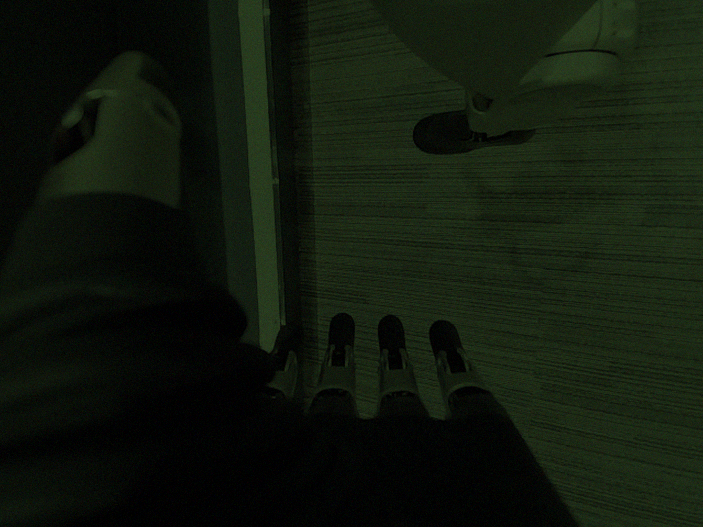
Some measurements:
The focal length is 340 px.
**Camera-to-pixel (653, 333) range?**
52.3 centimeters

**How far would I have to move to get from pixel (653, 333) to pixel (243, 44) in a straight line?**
78.1 centimeters

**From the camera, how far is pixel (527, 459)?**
7.1 centimeters

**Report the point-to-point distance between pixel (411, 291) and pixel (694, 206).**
43.2 centimeters

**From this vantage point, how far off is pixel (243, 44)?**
55.6 centimeters

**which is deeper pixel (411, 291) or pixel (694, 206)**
pixel (411, 291)

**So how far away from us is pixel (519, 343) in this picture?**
60.5 centimeters

